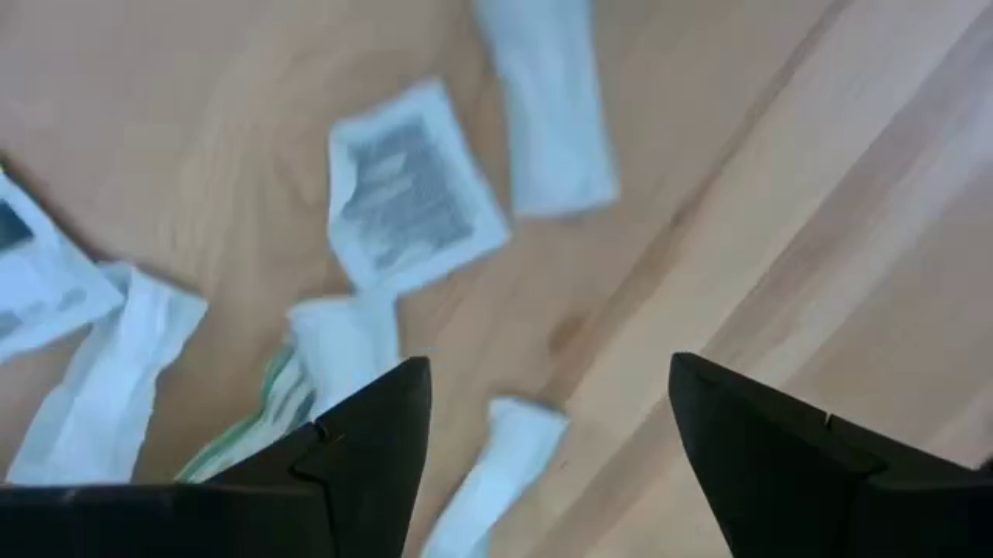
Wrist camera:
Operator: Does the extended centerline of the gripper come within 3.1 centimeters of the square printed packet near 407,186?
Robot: No
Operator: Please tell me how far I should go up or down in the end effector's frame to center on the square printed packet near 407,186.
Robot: Up by 3.1 centimeters
